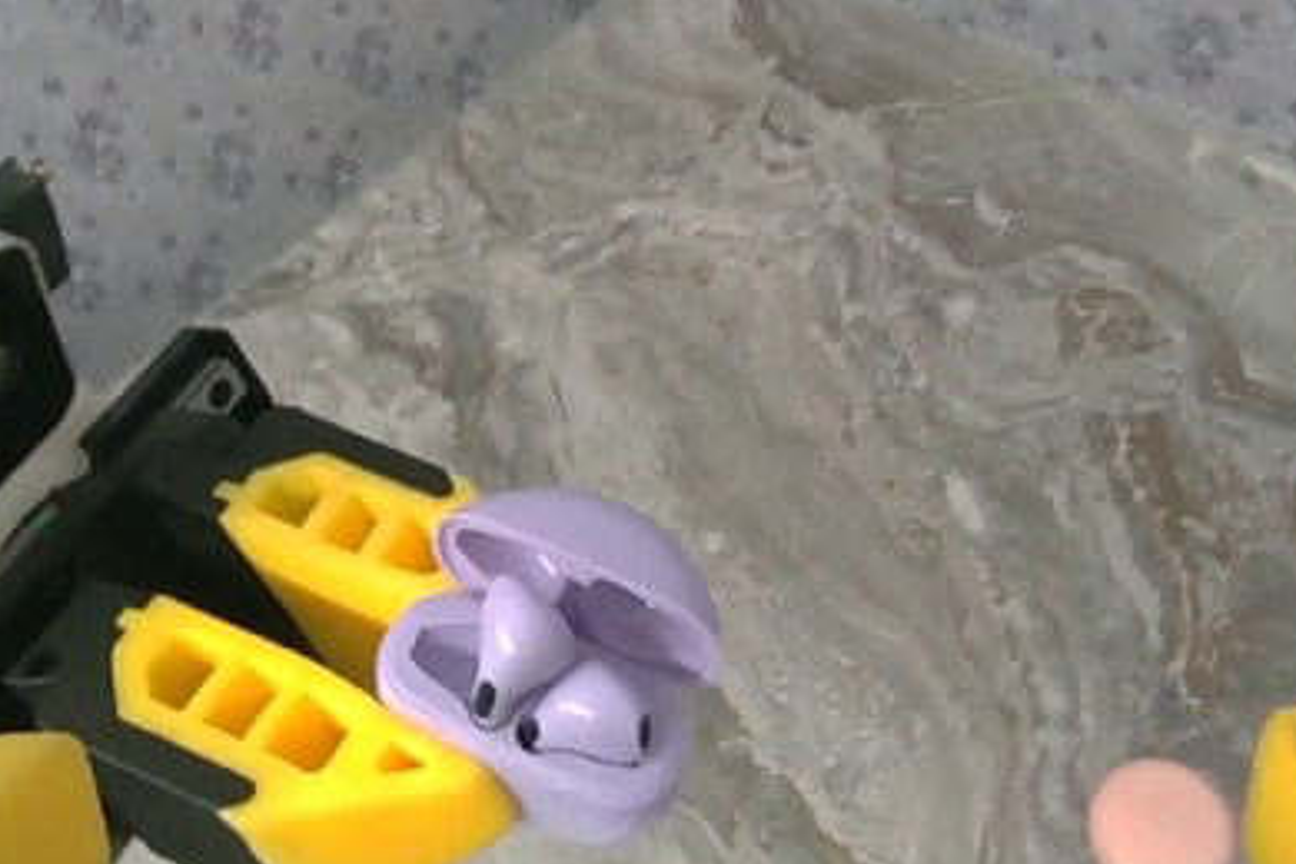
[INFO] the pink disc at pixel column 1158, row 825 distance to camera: 0.449 m.
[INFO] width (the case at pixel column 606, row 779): 0.041 m.
